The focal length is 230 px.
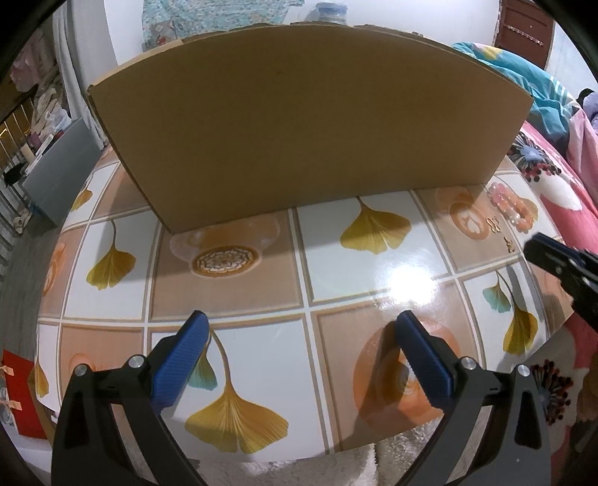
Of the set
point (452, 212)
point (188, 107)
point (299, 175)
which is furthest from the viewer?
point (452, 212)

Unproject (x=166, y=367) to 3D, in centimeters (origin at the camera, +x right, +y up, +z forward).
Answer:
(-4.7, -4.0, 6.3)

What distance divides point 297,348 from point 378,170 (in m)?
0.116

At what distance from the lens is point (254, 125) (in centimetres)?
9.1

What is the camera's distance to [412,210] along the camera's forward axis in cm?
15.1

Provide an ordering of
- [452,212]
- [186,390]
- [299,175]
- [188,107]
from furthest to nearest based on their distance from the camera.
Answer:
[452,212]
[299,175]
[186,390]
[188,107]

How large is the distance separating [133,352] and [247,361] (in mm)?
73

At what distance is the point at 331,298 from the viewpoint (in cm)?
12.0

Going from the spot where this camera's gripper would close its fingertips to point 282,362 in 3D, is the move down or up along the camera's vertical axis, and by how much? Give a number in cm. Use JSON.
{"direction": "down", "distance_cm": 1.9}

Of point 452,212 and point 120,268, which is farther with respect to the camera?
point 452,212

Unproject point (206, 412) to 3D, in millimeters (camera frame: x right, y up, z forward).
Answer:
(-47, -81, 88)

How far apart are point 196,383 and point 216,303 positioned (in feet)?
0.152

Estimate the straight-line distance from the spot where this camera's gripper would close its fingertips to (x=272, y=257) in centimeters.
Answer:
3.5

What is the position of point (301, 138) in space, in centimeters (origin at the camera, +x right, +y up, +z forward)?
(0.1, 5.6, 10.3)

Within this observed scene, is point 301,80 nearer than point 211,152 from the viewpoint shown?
Yes

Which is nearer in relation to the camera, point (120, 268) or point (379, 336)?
point (379, 336)

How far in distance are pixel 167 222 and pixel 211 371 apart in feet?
0.311

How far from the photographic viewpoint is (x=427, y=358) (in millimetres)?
74

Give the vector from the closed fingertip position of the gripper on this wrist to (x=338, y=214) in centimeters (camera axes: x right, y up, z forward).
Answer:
(2.6, 6.0, 1.8)

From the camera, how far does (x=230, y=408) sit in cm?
9.1

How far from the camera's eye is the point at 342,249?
0.135m

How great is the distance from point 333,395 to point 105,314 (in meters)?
0.151

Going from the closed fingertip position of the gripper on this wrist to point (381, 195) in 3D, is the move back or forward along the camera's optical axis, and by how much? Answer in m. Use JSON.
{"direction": "forward", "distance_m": 0.027}

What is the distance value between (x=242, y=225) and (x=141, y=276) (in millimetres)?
78

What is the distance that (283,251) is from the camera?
135 millimetres

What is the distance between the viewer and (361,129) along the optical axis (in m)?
0.103

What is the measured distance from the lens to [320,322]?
113 mm
